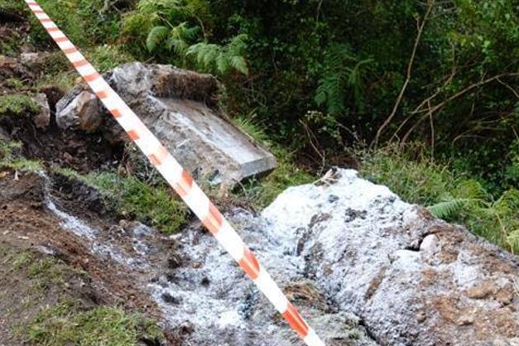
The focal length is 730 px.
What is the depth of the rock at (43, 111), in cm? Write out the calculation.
Opposite edges: (40, 92), (44, 129)
True size ≈ 30.0 cm
Size in pixels = √((44 - 40)² + (129 - 92)²) = 37 px
Distance from the camera = focal length · true size / size in pixels = 730 · 30.0 / 37 = 591.9 cm
